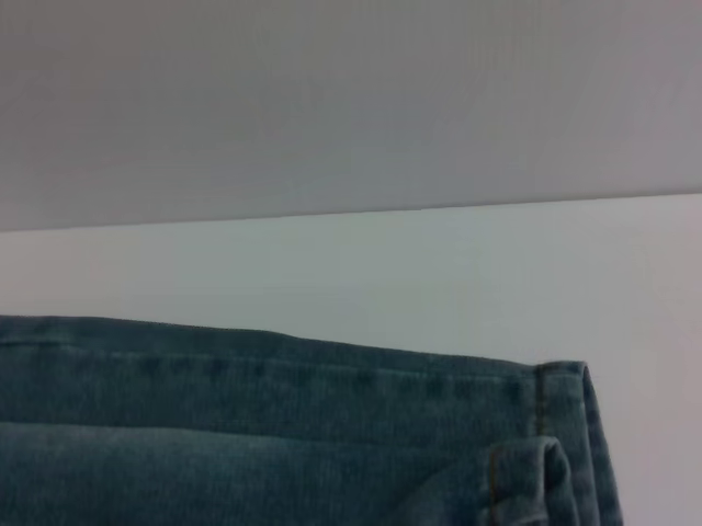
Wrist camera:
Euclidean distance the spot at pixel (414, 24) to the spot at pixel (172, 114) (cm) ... 12.3
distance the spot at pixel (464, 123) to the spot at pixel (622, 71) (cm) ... 7.1
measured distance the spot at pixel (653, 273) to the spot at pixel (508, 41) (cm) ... 11.9
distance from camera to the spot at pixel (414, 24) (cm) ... 28.1
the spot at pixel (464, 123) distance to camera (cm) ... 31.4
